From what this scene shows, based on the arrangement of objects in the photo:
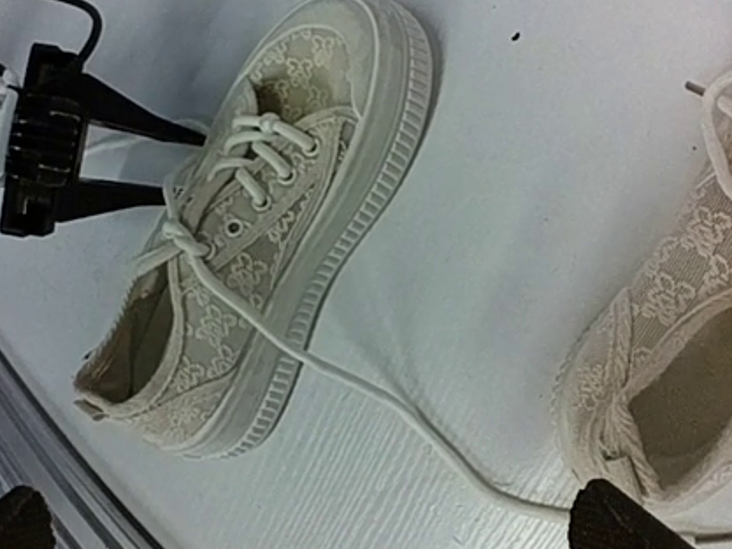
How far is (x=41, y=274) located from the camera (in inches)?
16.28

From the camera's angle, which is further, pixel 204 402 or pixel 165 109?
pixel 165 109

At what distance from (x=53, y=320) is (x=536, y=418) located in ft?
1.09

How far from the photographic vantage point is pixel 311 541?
27.9 cm

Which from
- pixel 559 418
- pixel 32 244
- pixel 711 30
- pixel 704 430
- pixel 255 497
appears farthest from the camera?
pixel 32 244

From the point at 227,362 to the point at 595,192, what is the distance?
0.567 ft

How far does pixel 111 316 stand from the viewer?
36.7 cm

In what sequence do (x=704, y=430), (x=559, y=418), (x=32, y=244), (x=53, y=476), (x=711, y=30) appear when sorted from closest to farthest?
(x=704, y=430), (x=559, y=418), (x=711, y=30), (x=53, y=476), (x=32, y=244)

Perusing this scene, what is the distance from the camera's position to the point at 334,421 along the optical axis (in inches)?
11.21

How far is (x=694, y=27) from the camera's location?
23.2cm

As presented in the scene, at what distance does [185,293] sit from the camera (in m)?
0.24

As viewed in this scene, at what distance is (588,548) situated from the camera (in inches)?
3.70

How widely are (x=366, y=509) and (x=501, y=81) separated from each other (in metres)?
0.21

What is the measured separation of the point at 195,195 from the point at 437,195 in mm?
110

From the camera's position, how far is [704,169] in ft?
0.60

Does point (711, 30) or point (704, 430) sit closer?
point (704, 430)

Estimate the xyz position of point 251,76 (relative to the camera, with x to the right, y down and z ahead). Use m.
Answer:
(-0.055, -0.096, 0.279)

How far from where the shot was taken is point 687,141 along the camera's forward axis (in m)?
0.23

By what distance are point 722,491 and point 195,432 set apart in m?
0.23

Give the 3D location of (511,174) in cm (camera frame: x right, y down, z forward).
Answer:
(6.6, -4.4, 26.4)

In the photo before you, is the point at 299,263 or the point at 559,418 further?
the point at 299,263

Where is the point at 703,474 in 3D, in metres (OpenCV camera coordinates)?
(0.093, 0.056, 0.143)

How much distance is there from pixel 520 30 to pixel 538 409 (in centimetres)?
17.5
